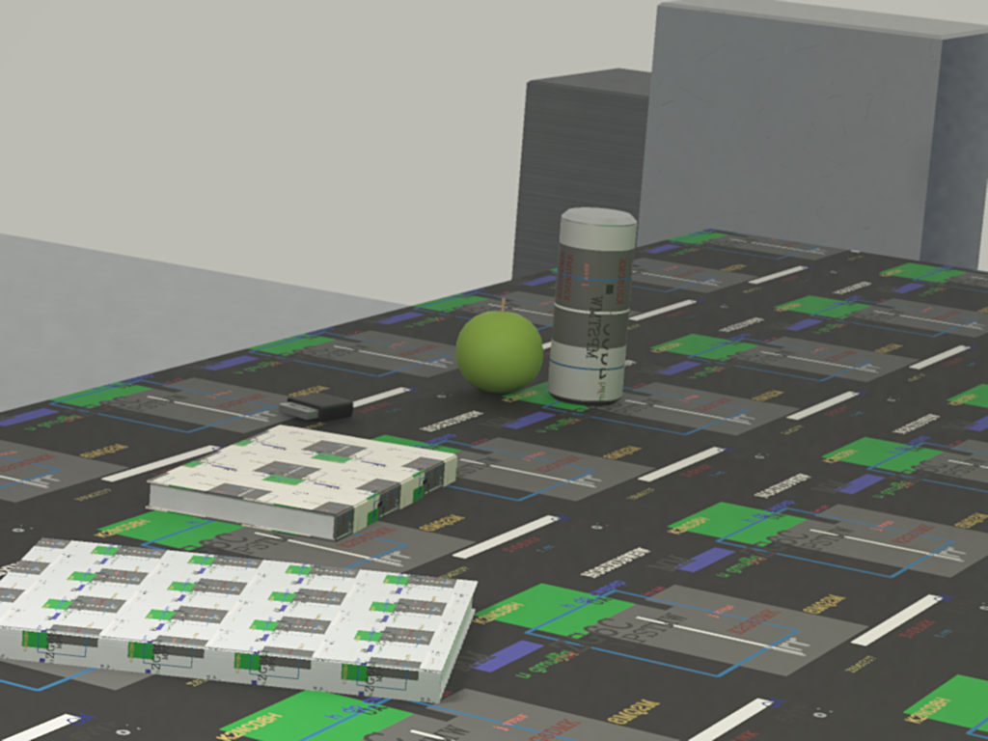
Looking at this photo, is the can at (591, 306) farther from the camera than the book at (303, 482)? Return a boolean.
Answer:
True
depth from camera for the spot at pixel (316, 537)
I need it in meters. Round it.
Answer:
1.7 meters.
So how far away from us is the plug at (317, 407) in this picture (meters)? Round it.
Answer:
2.0 meters.
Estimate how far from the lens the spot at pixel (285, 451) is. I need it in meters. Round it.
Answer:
1.9 meters.
